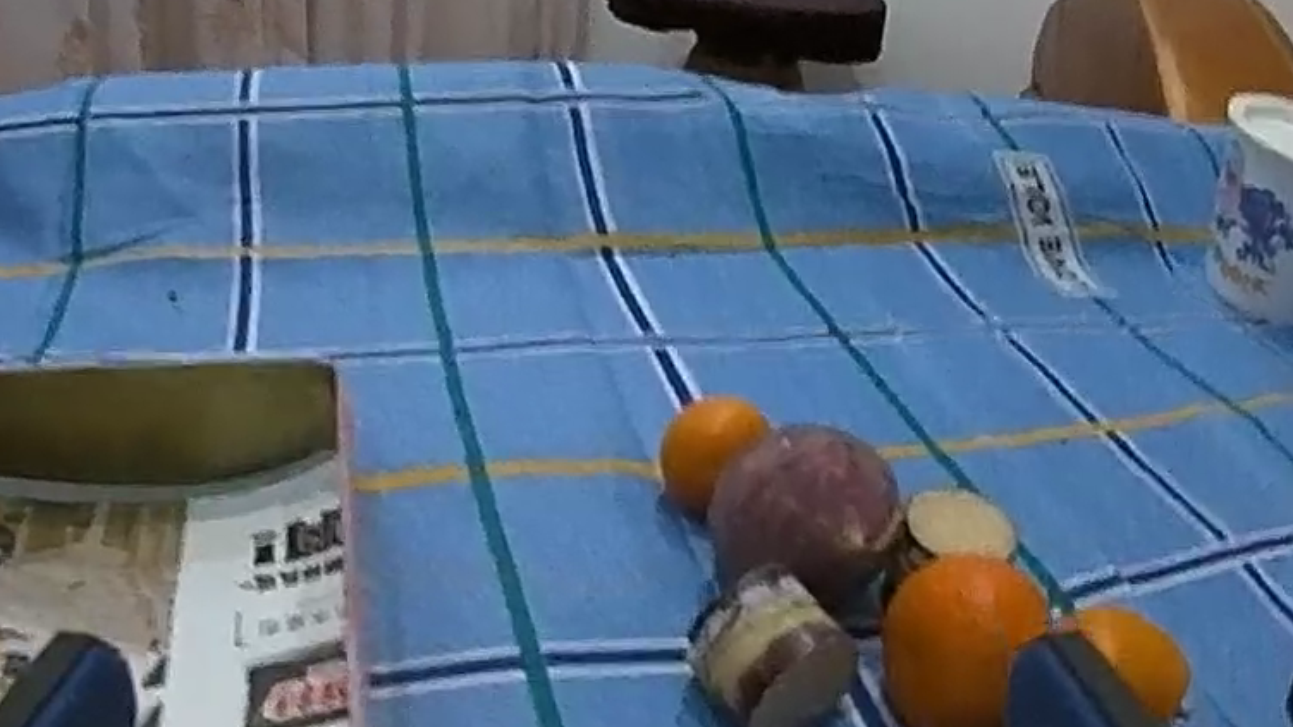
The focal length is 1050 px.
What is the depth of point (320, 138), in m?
0.466
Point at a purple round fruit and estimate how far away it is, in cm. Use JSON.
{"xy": [810, 504], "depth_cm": 25.6}
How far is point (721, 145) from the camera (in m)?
0.489
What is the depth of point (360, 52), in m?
1.807
